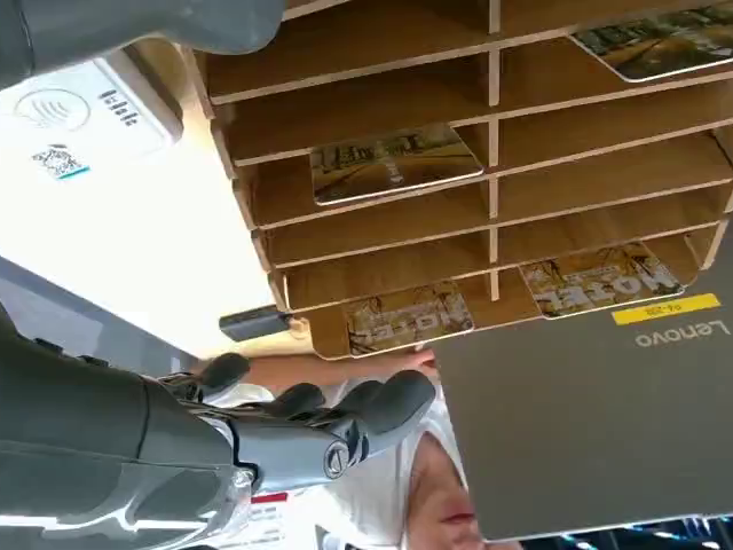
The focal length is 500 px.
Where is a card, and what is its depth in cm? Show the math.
Position in the image: (598, 280)
Opposite edges: (531, 293), (665, 266)
Apparent span = √((665 - 531)² + (293 - 266)²) = 137 px
Actual span ≈ 5.5 cm
Depth = focal length · actual span / apparent span = 500 · 5.5 / 137 = 20.1 cm
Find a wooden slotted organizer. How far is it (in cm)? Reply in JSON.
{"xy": [655, 182], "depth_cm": 20.5}
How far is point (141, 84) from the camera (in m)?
0.231
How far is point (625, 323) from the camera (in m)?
0.379
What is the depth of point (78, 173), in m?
0.274
